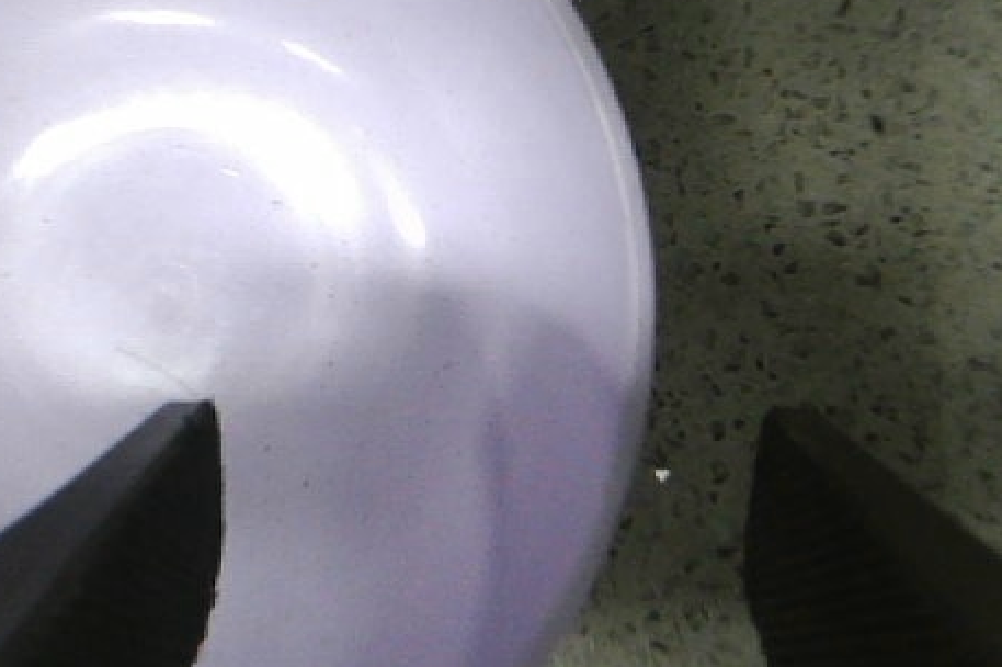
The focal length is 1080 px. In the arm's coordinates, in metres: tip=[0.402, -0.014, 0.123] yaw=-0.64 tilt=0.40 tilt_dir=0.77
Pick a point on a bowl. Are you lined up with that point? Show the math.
Bowl: at (196, 95)
Where the gripper would land: (472, 434)
Gap right in the picture: about -0.043 m
Gap up in the picture: about 0.049 m
Picture right, in the arm's axes = (cos(yaw), sin(yaw)) = (cos(-0.64), sin(-0.64)) = (0.802, -0.597)
Picture up, in the arm's axes = (-sin(yaw), cos(yaw)) = (0.597, 0.802)
Move = gap right * picture right + gap up * picture up = -0.043 * (0.802, -0.597) + 0.049 * (0.597, 0.802) = (-0.005, 0.065) m
Goal = tip + move = (0.402, -0.014) + (-0.005, 0.065) = (0.397, 0.051) m
Distance to move = sqrt((-0.005)^2 + 0.065^2) = 0.065 m
Lined up (within 0.02 m)? 0.065 >= 0.02, so no
